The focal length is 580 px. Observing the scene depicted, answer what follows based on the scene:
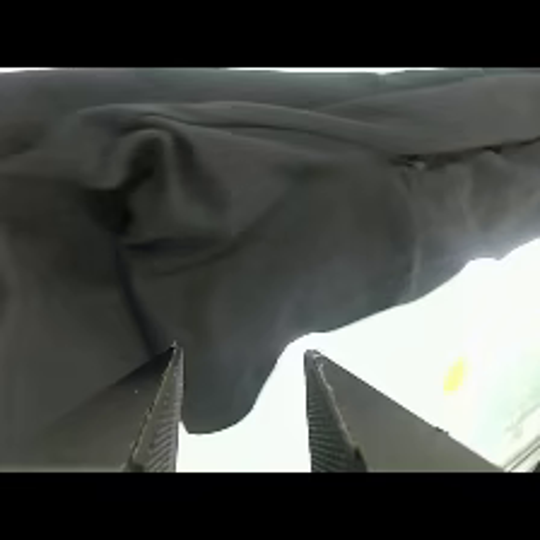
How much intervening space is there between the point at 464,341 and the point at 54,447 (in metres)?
0.447

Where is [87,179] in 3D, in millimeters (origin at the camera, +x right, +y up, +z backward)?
(-65, 40, -232)

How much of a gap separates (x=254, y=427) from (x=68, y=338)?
0.526 ft

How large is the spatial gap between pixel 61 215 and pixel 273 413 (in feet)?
0.647

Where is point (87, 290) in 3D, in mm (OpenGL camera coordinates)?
(-68, -5, -241)

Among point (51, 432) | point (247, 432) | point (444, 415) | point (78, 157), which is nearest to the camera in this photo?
point (51, 432)

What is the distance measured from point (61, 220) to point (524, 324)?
493mm

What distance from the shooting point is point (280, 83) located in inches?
11.29

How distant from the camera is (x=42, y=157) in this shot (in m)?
0.225

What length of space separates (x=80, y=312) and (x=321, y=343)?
0.184m

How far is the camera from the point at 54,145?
227 mm

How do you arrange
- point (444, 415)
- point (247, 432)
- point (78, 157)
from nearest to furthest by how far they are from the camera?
1. point (78, 157)
2. point (247, 432)
3. point (444, 415)

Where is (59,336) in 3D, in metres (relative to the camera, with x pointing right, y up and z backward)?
(-0.078, -0.023, -0.236)

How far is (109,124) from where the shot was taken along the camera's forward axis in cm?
23.5

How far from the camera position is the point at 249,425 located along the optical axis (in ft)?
1.172

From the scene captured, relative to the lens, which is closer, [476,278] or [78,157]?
[78,157]

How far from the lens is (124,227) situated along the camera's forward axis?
241mm

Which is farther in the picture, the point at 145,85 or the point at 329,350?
the point at 329,350

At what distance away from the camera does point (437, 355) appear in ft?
1.589

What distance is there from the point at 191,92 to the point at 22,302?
0.118 meters

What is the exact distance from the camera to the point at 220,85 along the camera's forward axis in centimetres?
27.0

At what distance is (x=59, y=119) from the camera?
228 mm

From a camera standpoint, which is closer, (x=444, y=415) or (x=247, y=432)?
(x=247, y=432)
